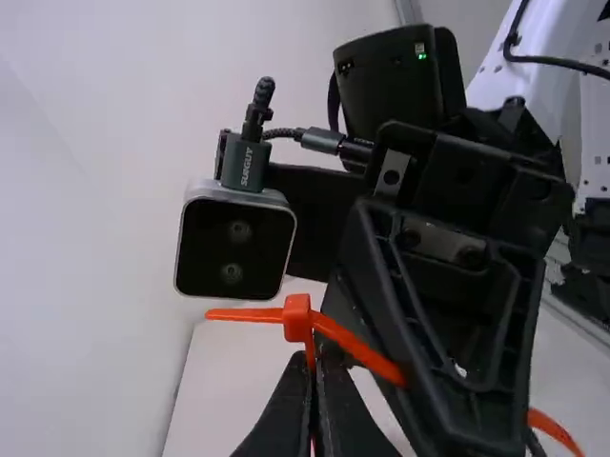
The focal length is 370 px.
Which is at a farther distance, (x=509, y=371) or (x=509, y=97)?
(x=509, y=97)

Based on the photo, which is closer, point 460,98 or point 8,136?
point 460,98

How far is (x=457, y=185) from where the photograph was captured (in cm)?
13.2

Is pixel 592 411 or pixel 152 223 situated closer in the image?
pixel 592 411

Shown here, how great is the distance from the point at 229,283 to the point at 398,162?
79mm

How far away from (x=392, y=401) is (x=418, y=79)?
16.8 cm

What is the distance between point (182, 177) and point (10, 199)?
327 millimetres

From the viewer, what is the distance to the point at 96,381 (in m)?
0.597

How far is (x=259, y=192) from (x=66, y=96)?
0.838 meters

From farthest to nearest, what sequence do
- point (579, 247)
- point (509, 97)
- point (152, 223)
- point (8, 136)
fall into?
point (152, 223) → point (8, 136) → point (579, 247) → point (509, 97)

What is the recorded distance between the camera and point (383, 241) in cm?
11.4

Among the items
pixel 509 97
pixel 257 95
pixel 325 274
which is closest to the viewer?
pixel 257 95

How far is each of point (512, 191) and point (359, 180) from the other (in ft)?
0.187

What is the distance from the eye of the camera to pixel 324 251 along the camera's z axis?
6.44 inches

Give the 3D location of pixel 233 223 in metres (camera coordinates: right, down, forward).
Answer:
(-0.029, -0.003, 0.136)

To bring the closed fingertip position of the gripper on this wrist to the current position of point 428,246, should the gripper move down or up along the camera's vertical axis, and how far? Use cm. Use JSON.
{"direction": "up", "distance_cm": 3.0}

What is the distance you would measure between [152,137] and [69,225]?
0.251 m

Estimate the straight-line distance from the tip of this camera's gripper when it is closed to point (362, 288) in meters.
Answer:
0.029

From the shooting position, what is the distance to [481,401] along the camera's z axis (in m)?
0.077

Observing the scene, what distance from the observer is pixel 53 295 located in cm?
59.7

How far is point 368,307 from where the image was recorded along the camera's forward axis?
0.350 feet

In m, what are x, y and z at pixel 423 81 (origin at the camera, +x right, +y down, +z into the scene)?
(0.059, -0.081, 0.198)

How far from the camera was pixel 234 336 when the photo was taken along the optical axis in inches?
33.90

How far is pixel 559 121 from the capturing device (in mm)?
267

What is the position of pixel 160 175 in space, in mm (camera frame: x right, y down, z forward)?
(-349, -129, 848)

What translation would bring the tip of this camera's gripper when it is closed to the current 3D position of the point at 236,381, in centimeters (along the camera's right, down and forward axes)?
(-14.8, 25.4, 62.2)

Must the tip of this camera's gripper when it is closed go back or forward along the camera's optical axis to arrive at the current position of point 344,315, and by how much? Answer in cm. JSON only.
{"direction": "forward", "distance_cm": 2.9}
